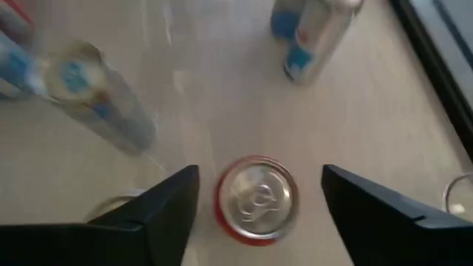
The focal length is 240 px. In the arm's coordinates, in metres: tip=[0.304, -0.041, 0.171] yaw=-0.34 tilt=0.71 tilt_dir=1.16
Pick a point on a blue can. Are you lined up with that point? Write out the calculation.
Blue can: pixel (15, 59)
Where the gripper would land if lowered straight down: (241, 202)
Gap right in the picture ~ -0.256 m
Gap up in the picture ~ 0.148 m
Picture right, in the arm's axes = (cos(yaw), sin(yaw)) = (cos(-0.34), sin(-0.34)) = (0.943, -0.333)
Picture up, in the arm's axes = (-sin(yaw), cos(yaw)) = (0.333, 0.943)
Move = gap right * picture right + gap up * picture up = -0.256 * (0.943, -0.333) + 0.148 * (0.333, 0.943) = (-0.192, 0.225) m
Goal = tip + move = (0.304, -0.041) + (-0.192, 0.225) = (0.112, 0.184) m
Distance to move = sqrt((-0.192)**2 + 0.225**2) = 0.296 m
Lined up (within 0.02 m)? 0.296 >= 0.02, so no
